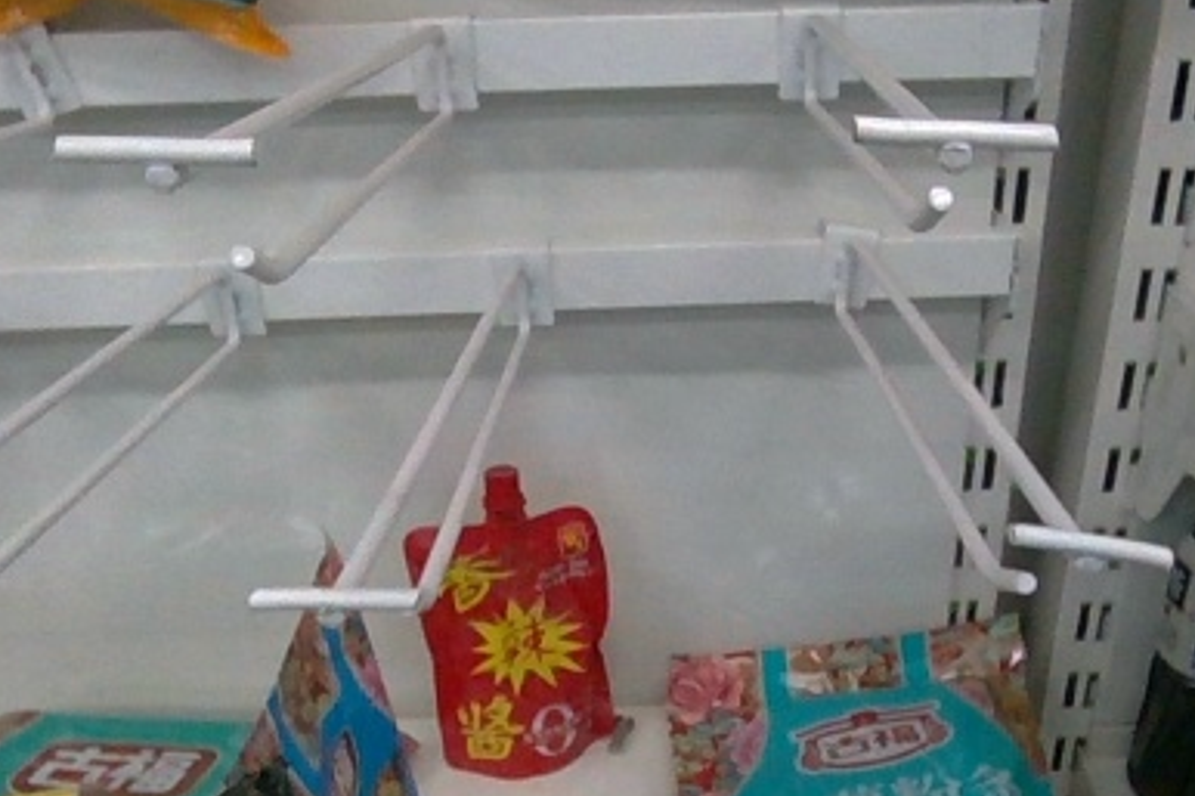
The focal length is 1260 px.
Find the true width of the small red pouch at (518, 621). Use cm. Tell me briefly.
That'd be about 9.4 cm.

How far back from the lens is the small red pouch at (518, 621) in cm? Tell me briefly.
Approximately 63.3 cm.

